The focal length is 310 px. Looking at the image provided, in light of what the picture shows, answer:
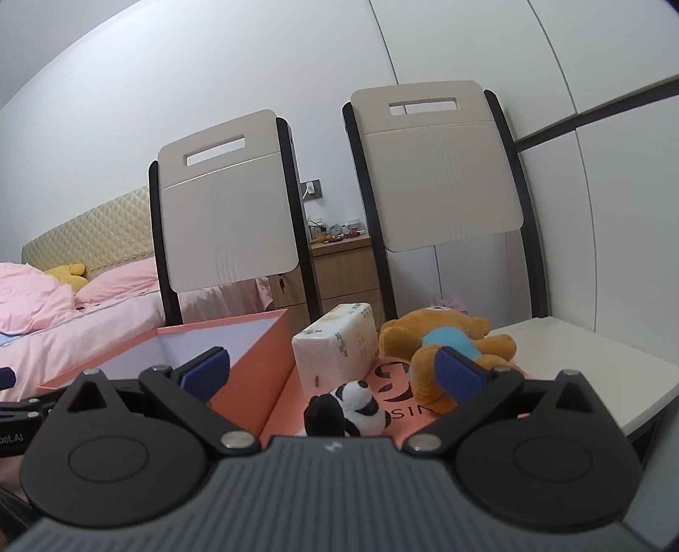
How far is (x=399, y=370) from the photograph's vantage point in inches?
16.05

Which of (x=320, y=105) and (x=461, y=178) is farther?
(x=320, y=105)

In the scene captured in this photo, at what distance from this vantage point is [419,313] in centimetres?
37.8

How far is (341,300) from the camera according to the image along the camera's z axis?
1.04 m

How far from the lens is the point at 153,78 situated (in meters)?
1.36

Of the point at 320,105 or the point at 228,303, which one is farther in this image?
the point at 320,105

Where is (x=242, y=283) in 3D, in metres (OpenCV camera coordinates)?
(-0.321, 0.032, 1.124)

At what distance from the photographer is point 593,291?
15.39 inches

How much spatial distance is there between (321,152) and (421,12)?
78.0 centimetres

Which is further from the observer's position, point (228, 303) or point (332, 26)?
point (332, 26)

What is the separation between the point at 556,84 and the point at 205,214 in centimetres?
70.7

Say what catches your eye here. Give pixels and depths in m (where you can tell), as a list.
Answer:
- white table (594,374): 0.286 m
- bear (426,373)
- tissue pack (340,353): 0.343 m
- panda plush (352,410): 0.250 m
- wooden nightstand (344,272): 1.021 m
- box (251,361): 0.343 m

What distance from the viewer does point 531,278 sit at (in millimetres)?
556

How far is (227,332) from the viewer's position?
1.877 ft

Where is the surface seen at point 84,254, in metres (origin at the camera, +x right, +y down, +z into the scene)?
(-1.358, -0.108, 1.367)

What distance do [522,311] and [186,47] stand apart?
6.618ft

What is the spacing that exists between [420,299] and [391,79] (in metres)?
1.09

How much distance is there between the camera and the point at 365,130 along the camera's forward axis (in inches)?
22.02
